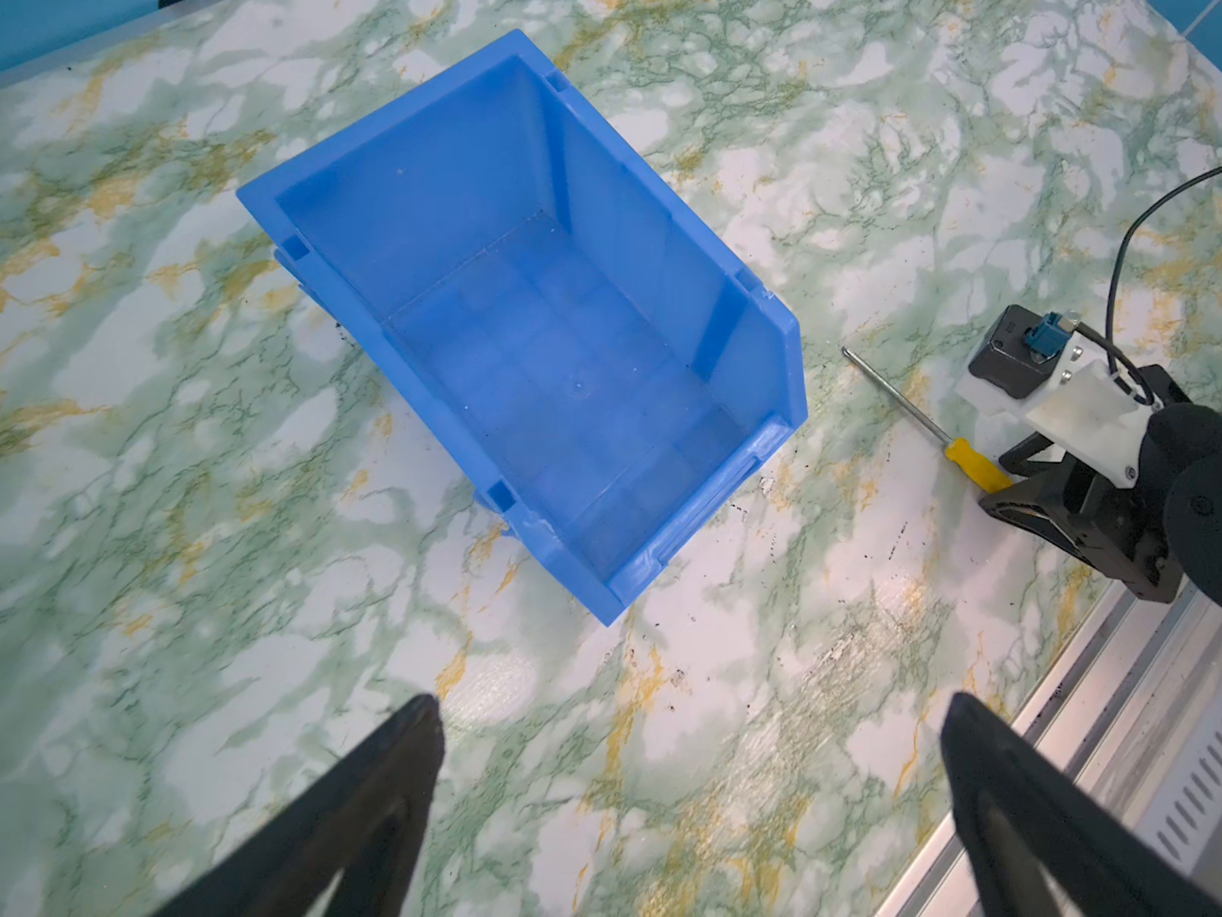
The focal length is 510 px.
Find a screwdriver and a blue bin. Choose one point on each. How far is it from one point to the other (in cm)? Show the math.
Screwdriver: at (975, 468), depth: about 34.7 cm
Blue bin: at (544, 341), depth: about 33.8 cm
Offset across the image: about 29.9 cm
Depth offset = 34.7 - 33.8 = 0.9 cm
Distance = sqrt(offset across the image^2 + depth offset^2) = sqrt(29.9^2 + 0.9^2) = 29.9 cm
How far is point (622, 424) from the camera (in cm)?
33.2
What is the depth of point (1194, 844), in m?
0.319
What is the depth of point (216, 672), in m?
0.268
